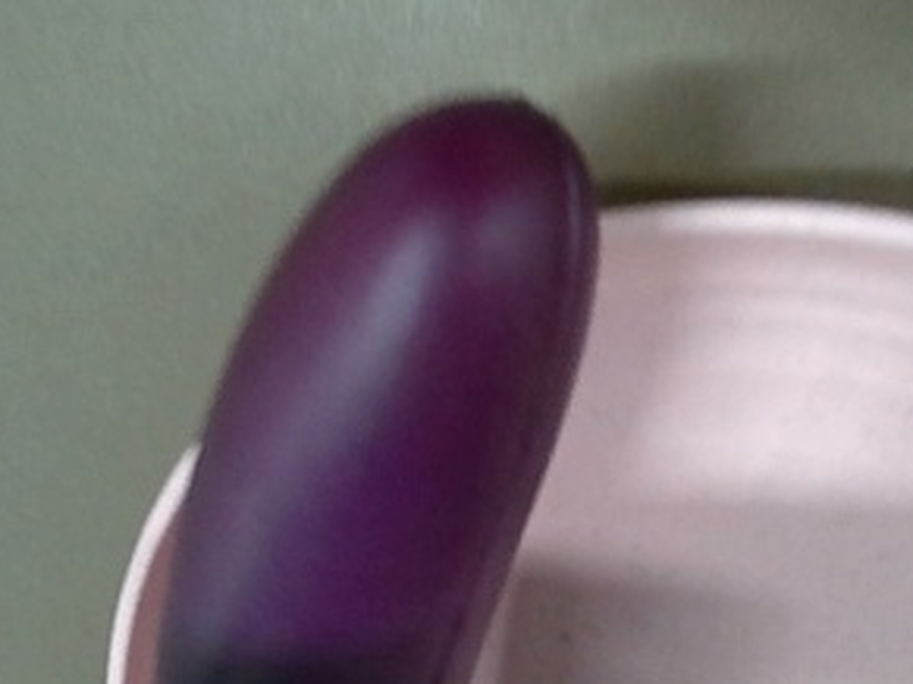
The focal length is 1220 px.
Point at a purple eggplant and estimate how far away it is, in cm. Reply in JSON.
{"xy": [378, 472], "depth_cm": 11.6}
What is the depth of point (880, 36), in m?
0.15
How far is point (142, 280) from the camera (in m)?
0.20
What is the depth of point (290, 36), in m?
0.17
